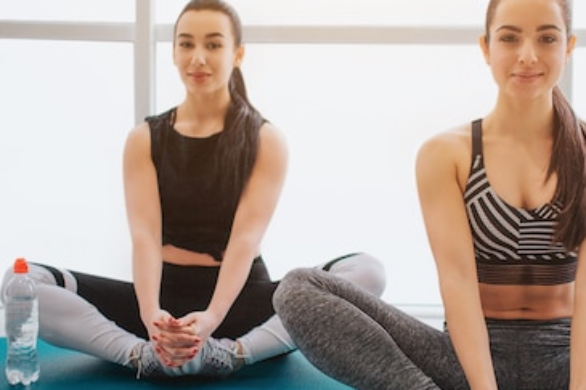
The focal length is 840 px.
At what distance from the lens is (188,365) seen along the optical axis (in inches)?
80.0

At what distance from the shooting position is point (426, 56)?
3.04 m

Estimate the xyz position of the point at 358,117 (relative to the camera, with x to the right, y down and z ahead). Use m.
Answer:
(0.25, -0.29, 3.18)

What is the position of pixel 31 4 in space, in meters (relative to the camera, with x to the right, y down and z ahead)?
(-0.96, -0.71, 3.20)

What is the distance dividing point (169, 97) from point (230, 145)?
93 cm

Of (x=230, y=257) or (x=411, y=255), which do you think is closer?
(x=230, y=257)

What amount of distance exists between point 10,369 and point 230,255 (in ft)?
1.90

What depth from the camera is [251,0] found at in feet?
9.94

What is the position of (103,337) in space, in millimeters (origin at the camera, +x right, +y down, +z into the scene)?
(-460, 348, 2105)

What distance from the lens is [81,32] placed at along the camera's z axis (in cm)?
291

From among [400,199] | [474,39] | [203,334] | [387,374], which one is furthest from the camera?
[400,199]

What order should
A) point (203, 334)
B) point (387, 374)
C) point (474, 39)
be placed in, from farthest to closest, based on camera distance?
point (474, 39)
point (203, 334)
point (387, 374)

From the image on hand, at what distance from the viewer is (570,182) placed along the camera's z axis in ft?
5.22

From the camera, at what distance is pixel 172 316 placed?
2.13m

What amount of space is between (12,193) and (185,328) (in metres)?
1.75

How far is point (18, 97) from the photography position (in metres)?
3.32

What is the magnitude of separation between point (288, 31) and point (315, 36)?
93 millimetres

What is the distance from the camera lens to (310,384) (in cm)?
202

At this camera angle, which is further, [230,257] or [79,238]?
[79,238]

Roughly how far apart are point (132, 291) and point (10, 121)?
138 cm

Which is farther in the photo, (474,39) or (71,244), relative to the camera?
(71,244)

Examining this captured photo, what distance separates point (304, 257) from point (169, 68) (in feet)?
2.98

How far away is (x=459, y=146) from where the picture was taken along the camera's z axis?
65.5 inches
